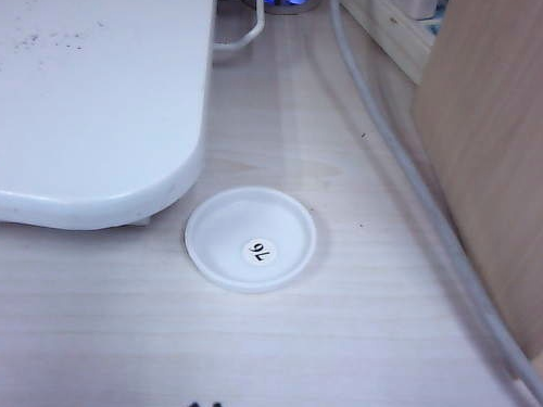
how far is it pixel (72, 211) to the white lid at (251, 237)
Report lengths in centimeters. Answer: ~10.0 cm
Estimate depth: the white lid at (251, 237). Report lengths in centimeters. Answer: Roughly 26.9 cm from the viewpoint.
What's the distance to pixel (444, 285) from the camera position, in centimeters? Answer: 26.1 cm, roughly.
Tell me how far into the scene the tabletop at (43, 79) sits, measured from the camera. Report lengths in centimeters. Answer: I'd estimate 25.5 cm.
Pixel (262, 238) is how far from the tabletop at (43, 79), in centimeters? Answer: roughly 14.1 cm
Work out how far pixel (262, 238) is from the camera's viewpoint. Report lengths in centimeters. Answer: Maybe 26.9 cm.
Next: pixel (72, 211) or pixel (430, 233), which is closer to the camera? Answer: Pixel (72, 211) is nearer.
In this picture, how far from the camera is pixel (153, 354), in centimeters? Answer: Approximately 21.9 cm.
